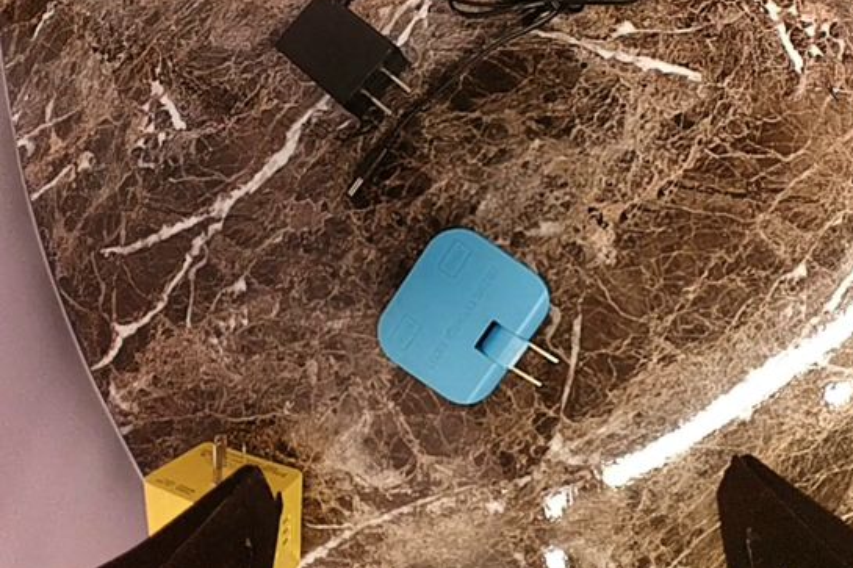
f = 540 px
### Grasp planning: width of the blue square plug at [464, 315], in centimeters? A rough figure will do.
6

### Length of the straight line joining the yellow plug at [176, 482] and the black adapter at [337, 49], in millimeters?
206

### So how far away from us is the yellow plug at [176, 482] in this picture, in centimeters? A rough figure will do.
19

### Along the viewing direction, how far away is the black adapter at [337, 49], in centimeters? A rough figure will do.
22

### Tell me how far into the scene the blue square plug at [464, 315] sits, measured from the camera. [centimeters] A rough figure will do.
22

